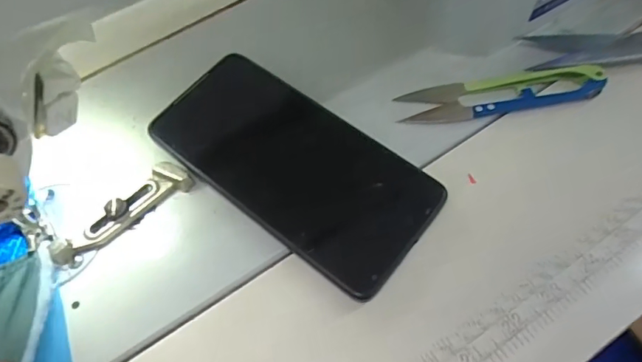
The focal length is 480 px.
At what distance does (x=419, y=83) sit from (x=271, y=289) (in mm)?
153

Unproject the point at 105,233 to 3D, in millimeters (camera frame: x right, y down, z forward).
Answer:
(-117, 29, 261)

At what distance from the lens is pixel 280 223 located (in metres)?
0.25

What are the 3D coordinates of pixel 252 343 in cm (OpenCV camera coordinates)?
(-3.3, 7.9, 23.4)

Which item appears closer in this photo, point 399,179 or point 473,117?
point 399,179

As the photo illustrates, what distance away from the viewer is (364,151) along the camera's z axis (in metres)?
0.26

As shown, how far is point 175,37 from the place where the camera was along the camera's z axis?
329 mm

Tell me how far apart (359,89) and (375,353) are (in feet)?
0.52

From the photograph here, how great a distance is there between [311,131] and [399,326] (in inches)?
4.47

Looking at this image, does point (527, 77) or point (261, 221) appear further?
point (527, 77)

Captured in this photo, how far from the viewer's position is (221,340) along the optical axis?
0.24 m

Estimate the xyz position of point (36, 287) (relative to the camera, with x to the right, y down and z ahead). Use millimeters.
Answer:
(-143, 54, 242)

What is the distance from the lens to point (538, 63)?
0.953ft

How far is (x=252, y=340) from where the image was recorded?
0.23 m

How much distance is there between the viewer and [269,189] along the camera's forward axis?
0.26 m

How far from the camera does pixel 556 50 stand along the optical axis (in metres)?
0.30

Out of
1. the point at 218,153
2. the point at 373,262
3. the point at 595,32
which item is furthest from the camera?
the point at 595,32

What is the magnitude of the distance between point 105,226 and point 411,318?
169 mm

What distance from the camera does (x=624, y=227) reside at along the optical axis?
0.24 m

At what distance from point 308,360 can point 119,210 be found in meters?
0.13

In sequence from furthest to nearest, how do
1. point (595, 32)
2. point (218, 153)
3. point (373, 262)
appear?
point (595, 32) → point (218, 153) → point (373, 262)

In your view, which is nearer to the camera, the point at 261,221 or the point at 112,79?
the point at 261,221

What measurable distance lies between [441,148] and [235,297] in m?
0.14
